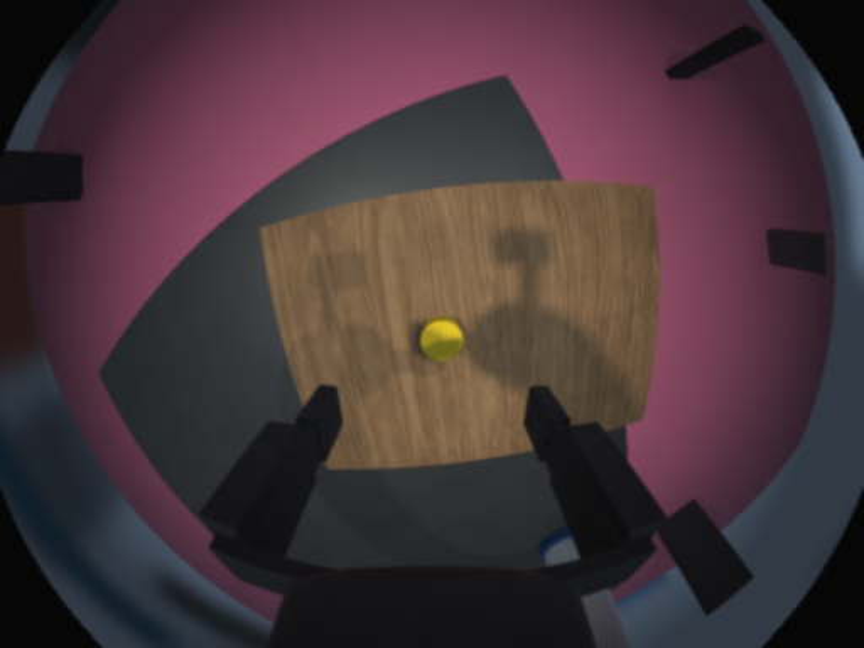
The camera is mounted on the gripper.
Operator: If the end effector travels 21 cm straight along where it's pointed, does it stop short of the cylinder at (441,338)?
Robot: no
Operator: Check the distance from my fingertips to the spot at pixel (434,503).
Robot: ~27.5 cm
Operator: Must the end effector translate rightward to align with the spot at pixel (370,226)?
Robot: no
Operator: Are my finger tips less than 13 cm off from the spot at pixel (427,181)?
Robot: no
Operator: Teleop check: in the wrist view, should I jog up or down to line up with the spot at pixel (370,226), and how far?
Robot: up: 9.0 cm
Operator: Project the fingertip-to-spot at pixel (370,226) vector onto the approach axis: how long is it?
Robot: ~13.7 cm
